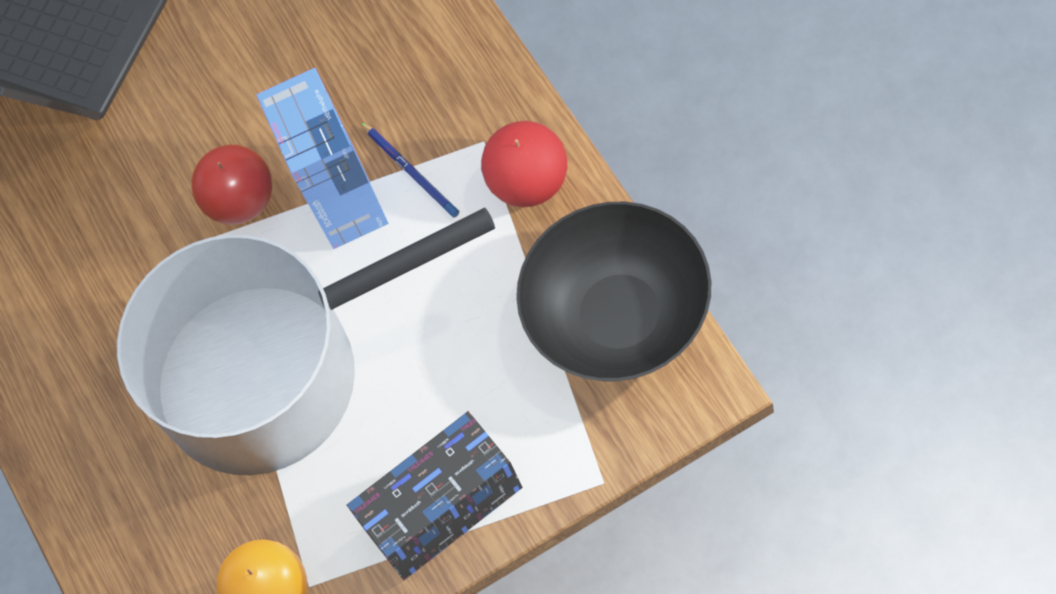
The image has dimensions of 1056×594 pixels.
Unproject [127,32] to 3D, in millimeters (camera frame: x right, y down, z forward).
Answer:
(-415, -274, 2235)

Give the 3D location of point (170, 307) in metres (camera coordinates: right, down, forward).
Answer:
(-0.341, 0.010, 2.058)

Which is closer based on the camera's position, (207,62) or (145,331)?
(145,331)

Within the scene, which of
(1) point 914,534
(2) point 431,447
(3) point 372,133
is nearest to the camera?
(2) point 431,447

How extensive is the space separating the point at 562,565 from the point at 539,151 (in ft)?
2.937

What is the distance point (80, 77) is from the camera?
7.287ft

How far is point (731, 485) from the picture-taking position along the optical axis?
9.180 ft

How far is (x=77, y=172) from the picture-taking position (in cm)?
219.1

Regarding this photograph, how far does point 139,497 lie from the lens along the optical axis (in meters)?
2.039

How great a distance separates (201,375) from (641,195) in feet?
3.435

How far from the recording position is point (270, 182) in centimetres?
210.8

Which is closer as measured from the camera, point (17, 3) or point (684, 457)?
point (684, 457)

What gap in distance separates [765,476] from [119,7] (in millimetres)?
1060

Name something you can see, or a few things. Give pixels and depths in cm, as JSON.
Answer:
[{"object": "bowl", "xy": [613, 291], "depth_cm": 204.5}, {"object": "box", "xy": [322, 158], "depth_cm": 196.0}]

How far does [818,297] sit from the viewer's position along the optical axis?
9.462ft

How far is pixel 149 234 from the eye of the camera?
2150 mm

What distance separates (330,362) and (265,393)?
0.122 metres

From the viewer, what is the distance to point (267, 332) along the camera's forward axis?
2081 mm
